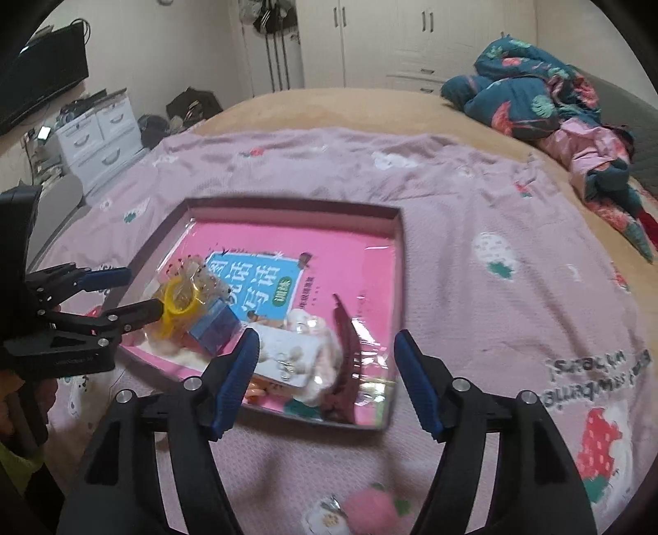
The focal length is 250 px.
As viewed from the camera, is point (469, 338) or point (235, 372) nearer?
point (235, 372)

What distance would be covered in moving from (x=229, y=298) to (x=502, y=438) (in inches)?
9.76

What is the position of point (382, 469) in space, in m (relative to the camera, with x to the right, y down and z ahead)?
(0.039, 0.140, 0.134)

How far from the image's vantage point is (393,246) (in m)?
0.280

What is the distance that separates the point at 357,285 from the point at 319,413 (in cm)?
12.7

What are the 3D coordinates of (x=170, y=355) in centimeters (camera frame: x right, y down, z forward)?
(-15.1, 8.2, 20.1)

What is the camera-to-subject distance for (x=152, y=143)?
1.174 metres

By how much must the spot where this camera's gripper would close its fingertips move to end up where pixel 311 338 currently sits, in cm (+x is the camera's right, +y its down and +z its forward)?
(-1.2, 1.3, 5.0)

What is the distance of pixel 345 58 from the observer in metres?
1.730

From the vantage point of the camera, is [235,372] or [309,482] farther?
[309,482]

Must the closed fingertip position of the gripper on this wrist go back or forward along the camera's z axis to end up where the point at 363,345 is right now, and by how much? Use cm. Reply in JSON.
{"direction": "forward", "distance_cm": 7.6}

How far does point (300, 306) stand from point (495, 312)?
0.623ft

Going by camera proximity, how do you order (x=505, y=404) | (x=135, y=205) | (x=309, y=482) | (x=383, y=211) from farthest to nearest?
(x=135, y=205)
(x=383, y=211)
(x=309, y=482)
(x=505, y=404)

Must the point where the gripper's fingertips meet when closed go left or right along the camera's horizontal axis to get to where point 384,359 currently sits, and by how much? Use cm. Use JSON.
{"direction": "right", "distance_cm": 4.6}

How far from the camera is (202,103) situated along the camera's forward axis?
1619 millimetres

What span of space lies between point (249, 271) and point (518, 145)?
36.34 inches

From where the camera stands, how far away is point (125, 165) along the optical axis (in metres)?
1.016

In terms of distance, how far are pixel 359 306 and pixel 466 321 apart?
103mm

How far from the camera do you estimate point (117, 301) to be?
218 mm

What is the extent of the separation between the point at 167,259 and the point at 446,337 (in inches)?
13.34

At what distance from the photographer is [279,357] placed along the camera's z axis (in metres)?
0.169

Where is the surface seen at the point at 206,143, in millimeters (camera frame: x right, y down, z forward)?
(-326, -345, 568)

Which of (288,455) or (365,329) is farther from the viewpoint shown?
(365,329)

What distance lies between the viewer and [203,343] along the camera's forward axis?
188 mm

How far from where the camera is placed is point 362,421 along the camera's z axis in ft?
0.536

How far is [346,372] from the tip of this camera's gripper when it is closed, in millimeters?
49

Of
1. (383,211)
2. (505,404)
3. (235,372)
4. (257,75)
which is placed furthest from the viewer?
(257,75)
